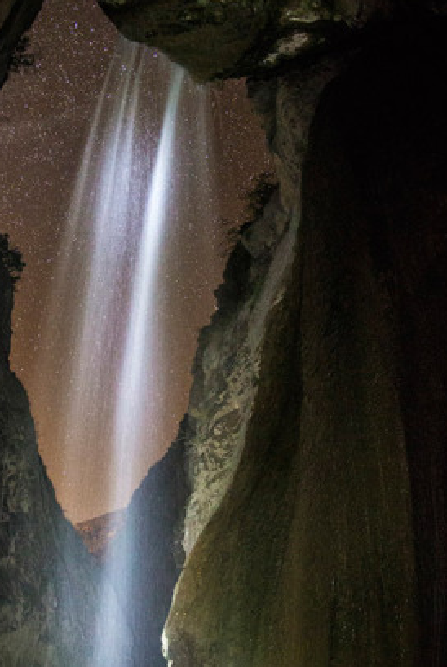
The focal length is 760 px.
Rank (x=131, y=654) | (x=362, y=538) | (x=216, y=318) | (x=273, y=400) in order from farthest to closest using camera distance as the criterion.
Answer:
(x=131, y=654) > (x=216, y=318) > (x=273, y=400) > (x=362, y=538)

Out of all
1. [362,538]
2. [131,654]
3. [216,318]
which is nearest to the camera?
[362,538]

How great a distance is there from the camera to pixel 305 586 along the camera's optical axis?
239 inches

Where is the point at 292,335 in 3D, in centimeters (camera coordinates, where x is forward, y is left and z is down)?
(720, -65, 2)

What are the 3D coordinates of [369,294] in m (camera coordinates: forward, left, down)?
(6.31, -1.19, -0.31)

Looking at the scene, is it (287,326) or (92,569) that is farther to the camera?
(92,569)

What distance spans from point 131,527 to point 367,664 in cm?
1042

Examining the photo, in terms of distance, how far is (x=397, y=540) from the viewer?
564 cm

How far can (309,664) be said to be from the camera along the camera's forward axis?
5868 mm

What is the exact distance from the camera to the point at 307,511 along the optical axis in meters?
6.29

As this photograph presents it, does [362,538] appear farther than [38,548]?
No

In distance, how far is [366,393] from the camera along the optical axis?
20.1 ft

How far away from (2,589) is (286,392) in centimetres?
567

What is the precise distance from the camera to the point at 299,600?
6085 millimetres

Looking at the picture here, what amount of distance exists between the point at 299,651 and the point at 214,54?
5846 millimetres

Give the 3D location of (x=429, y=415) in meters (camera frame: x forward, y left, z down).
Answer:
(5.74, -1.53, 0.61)

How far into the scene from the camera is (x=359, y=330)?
20.7ft

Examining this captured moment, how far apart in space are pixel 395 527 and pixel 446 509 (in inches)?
16.2

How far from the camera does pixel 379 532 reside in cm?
574

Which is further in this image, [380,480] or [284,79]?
[284,79]

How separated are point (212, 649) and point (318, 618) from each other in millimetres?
1513

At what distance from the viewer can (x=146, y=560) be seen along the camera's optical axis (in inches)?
580

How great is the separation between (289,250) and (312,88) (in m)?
1.72
